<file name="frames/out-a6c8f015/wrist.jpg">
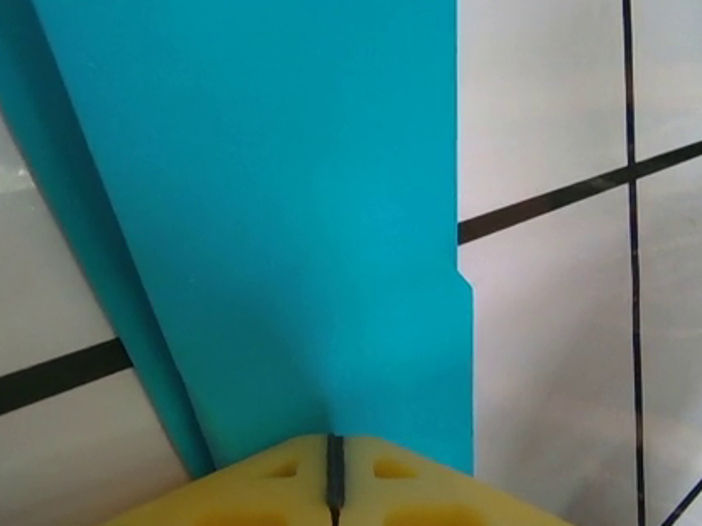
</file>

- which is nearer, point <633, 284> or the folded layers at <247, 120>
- The folded layers at <247, 120>
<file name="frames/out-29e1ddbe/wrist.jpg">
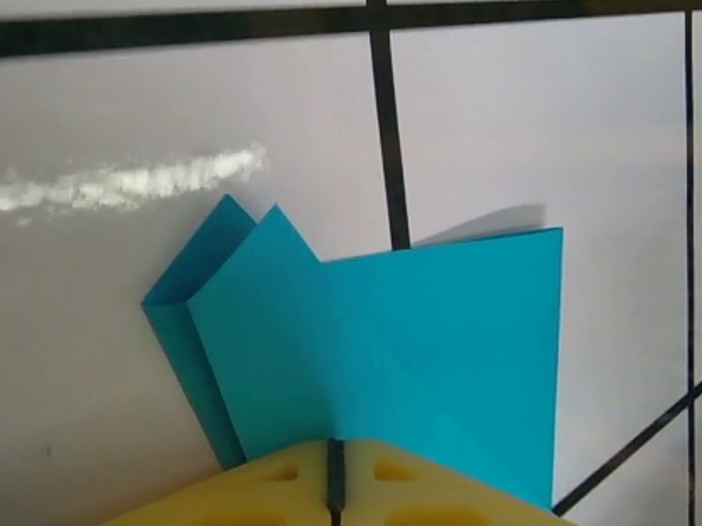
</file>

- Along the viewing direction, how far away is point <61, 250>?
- 0.07 m
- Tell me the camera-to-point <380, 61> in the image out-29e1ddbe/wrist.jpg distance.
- 0.09 m
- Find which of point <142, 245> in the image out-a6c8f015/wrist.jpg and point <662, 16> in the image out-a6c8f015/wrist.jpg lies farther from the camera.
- Point <662, 16> in the image out-a6c8f015/wrist.jpg
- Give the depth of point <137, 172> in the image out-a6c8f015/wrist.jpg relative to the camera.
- 0.07 m
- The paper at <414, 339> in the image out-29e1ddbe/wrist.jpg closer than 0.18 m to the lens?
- Yes
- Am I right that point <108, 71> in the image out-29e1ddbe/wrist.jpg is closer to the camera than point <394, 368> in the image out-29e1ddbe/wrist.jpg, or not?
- Yes
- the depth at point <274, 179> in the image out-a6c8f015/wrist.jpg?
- 0.08 m
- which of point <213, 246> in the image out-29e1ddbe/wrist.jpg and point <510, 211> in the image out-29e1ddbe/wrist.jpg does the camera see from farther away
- Point <510, 211> in the image out-29e1ddbe/wrist.jpg
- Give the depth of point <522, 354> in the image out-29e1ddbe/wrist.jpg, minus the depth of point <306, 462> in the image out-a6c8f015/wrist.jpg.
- 0.04 m
